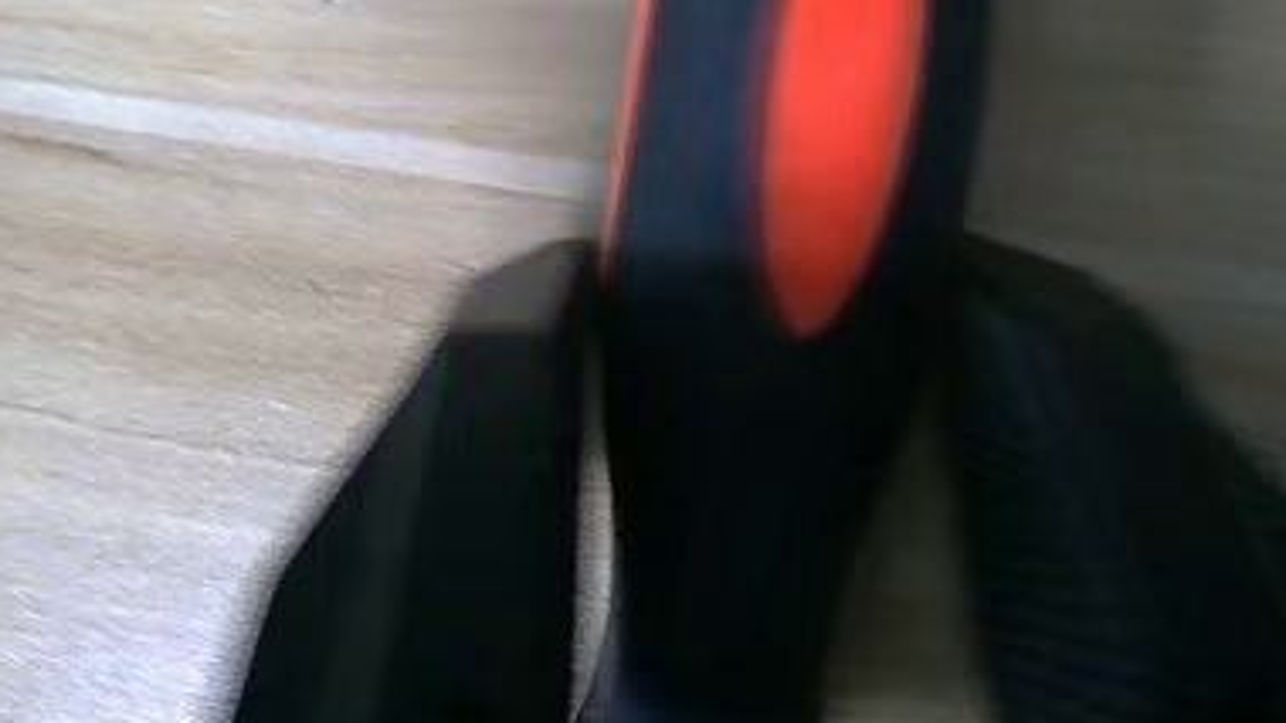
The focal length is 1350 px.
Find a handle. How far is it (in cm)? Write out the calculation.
Pixel: (809, 39)
Edge pixels: (608, 251), (934, 292)
Apparent span = √((934 - 608)² + (292 - 251)²) = 329 px
Real span ≈ 2.3 cm
Depth = focal length · real span / apparent span = 1350 · 2.3 / 329 = 9.4 cm
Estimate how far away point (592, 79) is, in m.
0.11
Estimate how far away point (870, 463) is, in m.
0.09
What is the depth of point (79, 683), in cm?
11.4
